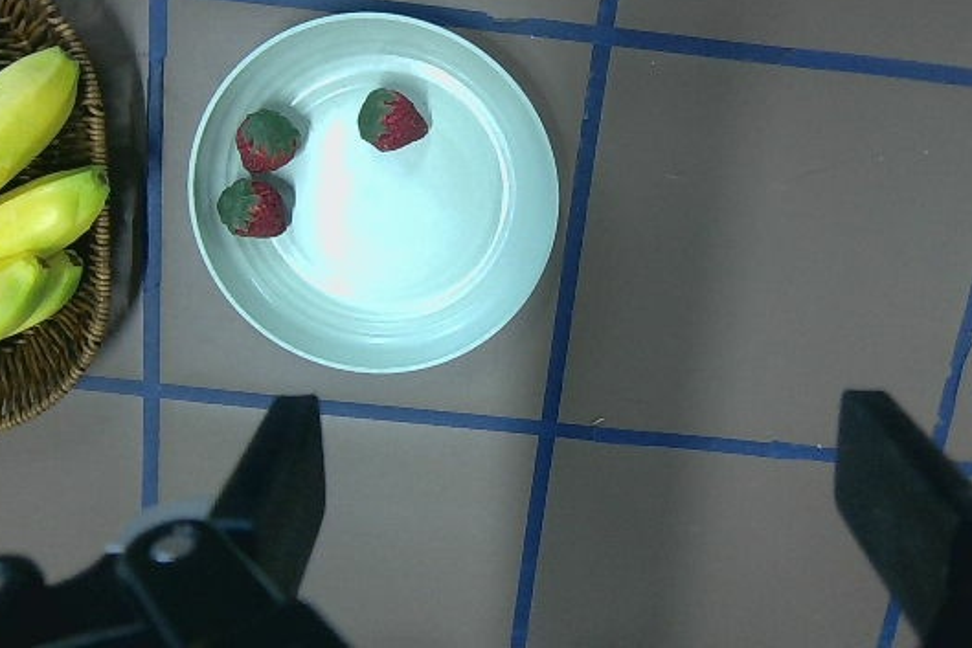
To center on the plate at x=414, y=248, the arm must translate left.
The side offset from the fingertips to the strawberry at x=394, y=123 works out to 8.1 cm to the left.
Depth-wise, along the approach, the strawberry at x=394, y=123 lies in front of the fingers by 29.3 cm.
